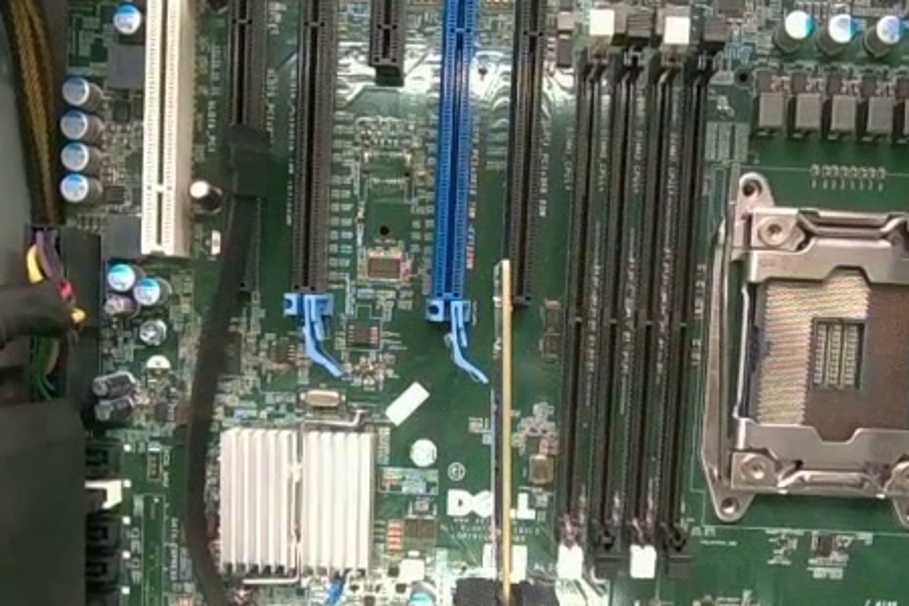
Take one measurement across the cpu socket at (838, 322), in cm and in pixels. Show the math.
Actual size: about 8.3 cm
Edges: (829, 495), (844, 213)
Apparent size = sqrt((844 - 829)^2 + (495 - 213)^2) = 282 px
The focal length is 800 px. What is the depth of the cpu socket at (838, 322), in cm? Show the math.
Distance = focal length * actual size / apparent size = 800 * 8.3 / 282 = 23.5 cm
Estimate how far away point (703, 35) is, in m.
0.214
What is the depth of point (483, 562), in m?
0.243
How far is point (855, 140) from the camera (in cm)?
23.3
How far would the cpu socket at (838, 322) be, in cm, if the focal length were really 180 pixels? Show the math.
Distance = focal length * actual size / apparent size = 180 * 8.3 / 282 = 5.3 cm
